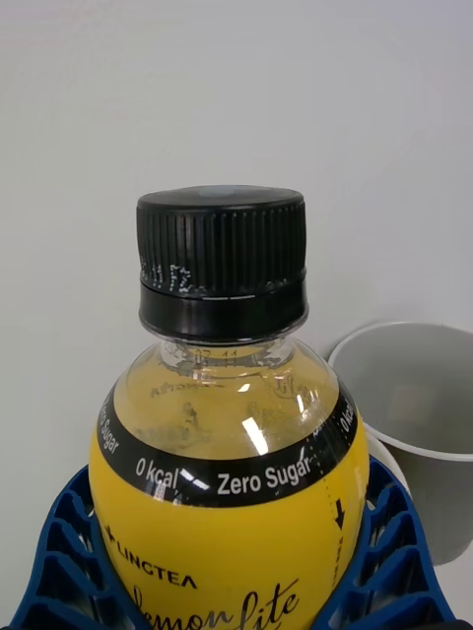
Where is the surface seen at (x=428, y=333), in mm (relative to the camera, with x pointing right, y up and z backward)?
(237, -20, -474)

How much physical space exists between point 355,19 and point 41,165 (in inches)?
11.16

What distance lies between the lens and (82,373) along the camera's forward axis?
29.3 centimetres

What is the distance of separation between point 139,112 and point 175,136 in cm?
3.0

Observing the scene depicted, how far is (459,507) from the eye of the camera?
38.0 cm

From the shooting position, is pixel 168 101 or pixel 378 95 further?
pixel 378 95

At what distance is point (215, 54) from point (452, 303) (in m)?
0.46

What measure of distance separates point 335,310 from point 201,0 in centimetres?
30.7

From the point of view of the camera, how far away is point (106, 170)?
10.25 inches

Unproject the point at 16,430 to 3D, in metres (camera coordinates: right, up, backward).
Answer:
(-0.157, -0.082, -0.276)

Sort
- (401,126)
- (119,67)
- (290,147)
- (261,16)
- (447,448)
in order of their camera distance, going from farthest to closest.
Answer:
(447,448) → (401,126) → (290,147) → (261,16) → (119,67)

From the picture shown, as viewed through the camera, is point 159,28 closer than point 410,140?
Yes

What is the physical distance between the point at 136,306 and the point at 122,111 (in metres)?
0.14

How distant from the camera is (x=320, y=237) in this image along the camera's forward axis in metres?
0.39

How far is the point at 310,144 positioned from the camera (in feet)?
1.13

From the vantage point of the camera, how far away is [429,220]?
1.530ft

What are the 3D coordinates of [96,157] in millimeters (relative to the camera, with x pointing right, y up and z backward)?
(-92, 106, -255)

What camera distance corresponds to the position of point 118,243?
278 mm

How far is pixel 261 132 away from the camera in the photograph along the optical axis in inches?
12.39

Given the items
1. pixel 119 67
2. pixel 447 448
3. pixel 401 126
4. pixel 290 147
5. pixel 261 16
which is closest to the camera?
pixel 119 67

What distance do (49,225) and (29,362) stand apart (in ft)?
0.31

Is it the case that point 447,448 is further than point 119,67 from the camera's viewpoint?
Yes

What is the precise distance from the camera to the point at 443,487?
35.4cm
